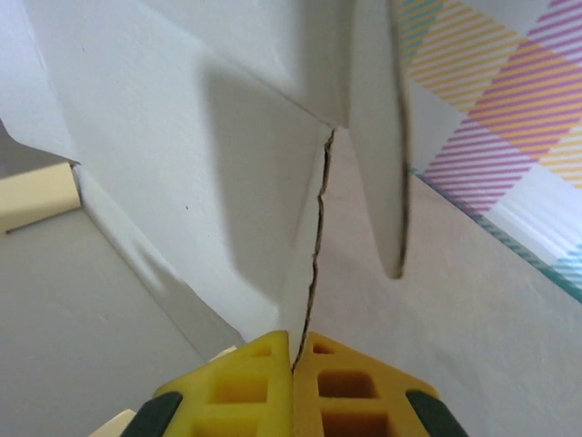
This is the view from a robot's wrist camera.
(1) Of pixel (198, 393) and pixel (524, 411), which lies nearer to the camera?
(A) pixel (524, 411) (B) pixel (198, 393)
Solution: B
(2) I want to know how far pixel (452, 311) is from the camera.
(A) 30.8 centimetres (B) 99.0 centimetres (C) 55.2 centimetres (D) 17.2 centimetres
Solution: A
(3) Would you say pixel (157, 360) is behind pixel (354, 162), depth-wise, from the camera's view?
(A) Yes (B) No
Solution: B
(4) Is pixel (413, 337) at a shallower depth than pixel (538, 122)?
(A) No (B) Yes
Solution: B
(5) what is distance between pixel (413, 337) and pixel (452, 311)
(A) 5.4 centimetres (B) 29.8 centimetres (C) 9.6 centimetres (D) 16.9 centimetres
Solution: A
